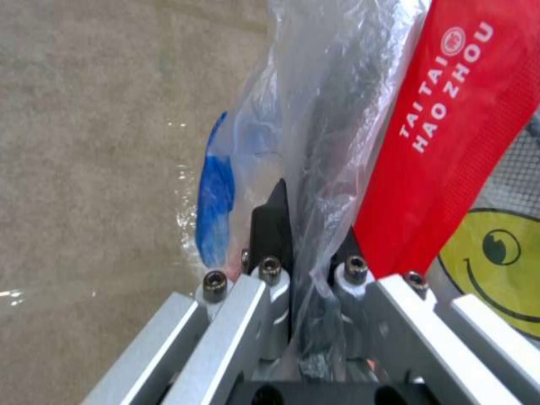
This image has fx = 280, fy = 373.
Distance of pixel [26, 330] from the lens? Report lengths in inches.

14.9

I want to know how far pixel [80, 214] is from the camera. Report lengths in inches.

18.4

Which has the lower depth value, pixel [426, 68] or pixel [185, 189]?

pixel [426, 68]

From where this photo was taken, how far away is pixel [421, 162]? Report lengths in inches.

5.3

